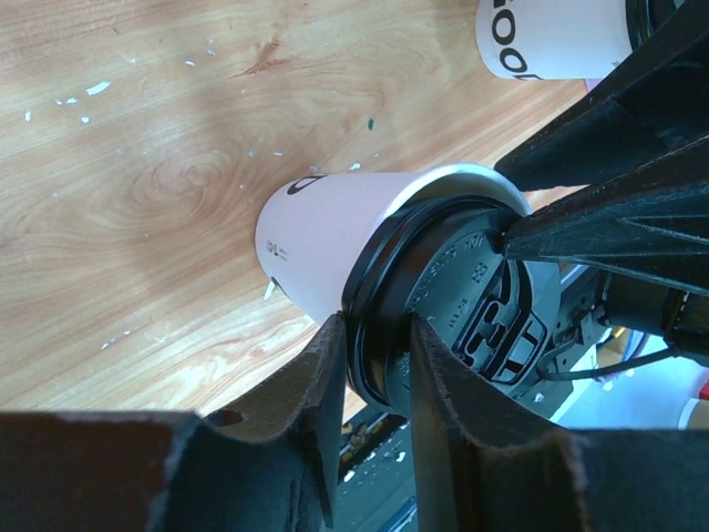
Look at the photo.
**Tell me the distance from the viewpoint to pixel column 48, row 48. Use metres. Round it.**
0.18

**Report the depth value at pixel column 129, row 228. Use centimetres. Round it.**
21

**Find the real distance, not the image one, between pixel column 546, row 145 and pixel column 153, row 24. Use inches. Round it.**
6

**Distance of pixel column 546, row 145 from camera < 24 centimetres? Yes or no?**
Yes.

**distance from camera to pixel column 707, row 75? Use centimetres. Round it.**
13

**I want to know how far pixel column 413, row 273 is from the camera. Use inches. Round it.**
6

